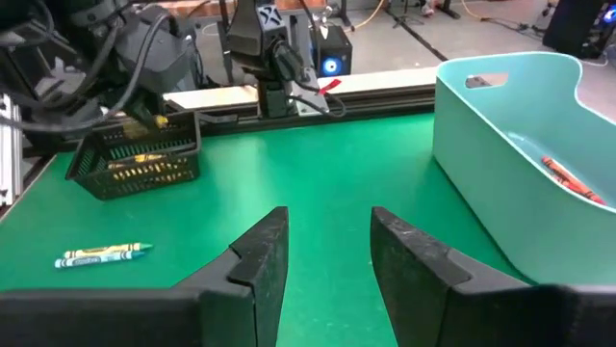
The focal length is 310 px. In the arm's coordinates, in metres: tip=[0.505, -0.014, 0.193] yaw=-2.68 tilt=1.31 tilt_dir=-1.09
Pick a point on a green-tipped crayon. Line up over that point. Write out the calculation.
Green-tipped crayon: at (99, 251)
Going straight down, the gripper lands: below the image
Error right in the image ≈ -0.242 m
Error up in the image ≈ 0.142 m
Image right, in the arm's axes = (cos(yaw), sin(yaw)) = (cos(-2.68), sin(-2.68)) = (-0.895, -0.445)
Image up, in the arm's axes = (-sin(yaw), cos(yaw)) = (0.445, -0.895)
Move = error right · image right + error up · image up = -0.242 · (-0.895, -0.445) + 0.142 · (0.445, -0.895) = (0.280, -0.019) m
New position = tip + move = (0.505, -0.014) + (0.280, -0.019) = (0.785, -0.033) m
Length of the move = √(0.280² + (-0.019)²) = 0.281 m
Lined up before the move (within 0.02 m)? 0.281 ≥ 0.02, so no
